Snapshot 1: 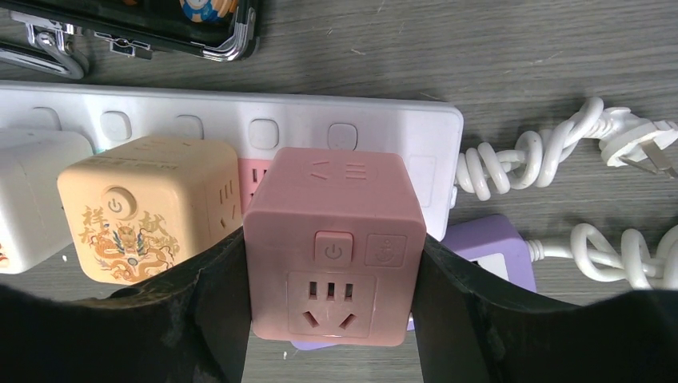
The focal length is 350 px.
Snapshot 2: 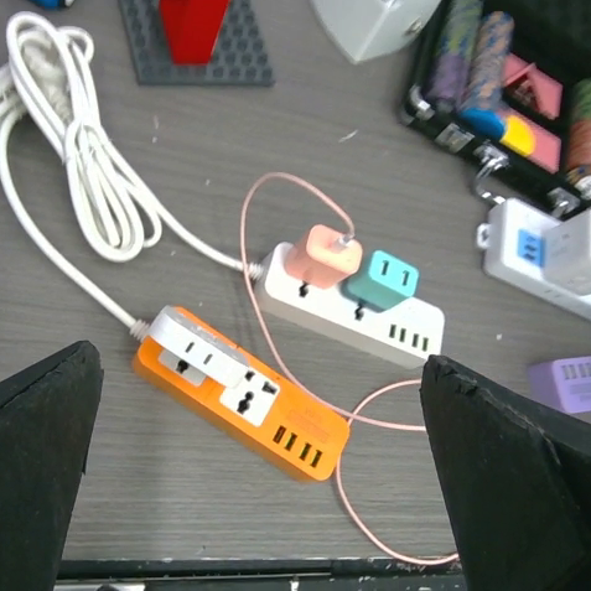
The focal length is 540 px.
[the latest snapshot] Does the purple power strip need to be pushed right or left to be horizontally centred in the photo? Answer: Left
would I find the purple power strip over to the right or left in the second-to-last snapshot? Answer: Right
